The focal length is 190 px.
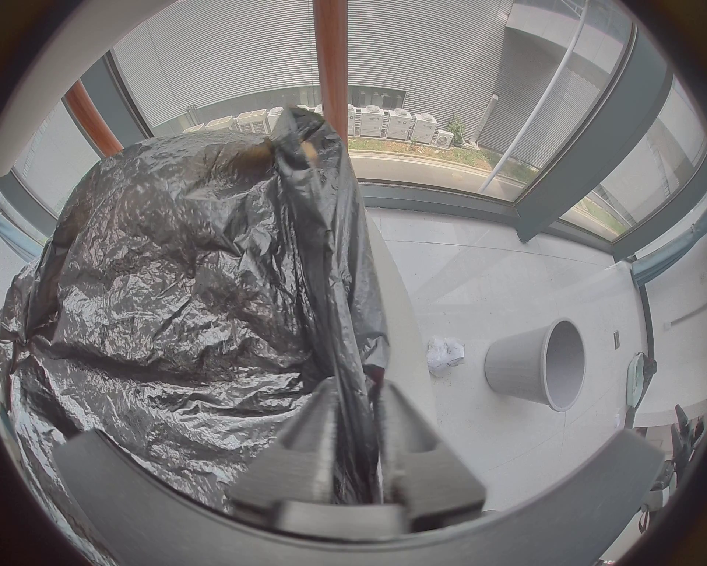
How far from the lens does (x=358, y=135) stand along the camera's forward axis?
1.473 feet

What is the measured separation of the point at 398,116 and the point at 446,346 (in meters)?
0.606

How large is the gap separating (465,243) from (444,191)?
0.681 ft

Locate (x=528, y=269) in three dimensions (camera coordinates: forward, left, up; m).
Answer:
(0.612, -0.713, 0.056)

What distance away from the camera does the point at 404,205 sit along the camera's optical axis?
2.031ft

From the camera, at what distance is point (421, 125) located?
0.406m

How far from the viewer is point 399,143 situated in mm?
468

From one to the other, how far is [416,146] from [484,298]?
0.525 m

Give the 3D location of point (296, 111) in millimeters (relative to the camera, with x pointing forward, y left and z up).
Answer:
(114, 44, 134)

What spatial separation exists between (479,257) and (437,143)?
40.9 cm

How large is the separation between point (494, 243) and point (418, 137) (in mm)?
487

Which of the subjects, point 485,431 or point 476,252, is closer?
point 485,431

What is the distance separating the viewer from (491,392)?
1.555 feet

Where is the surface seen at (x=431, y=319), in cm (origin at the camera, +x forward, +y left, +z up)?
(53.9, -22.9, -10.6)

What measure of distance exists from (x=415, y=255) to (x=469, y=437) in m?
0.602

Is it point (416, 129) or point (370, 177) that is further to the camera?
point (370, 177)

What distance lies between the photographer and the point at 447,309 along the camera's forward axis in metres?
0.551

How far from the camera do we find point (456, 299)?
56.2 cm

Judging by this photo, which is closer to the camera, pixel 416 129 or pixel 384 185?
pixel 416 129

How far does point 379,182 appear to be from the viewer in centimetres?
61.5

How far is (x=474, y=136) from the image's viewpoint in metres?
0.409
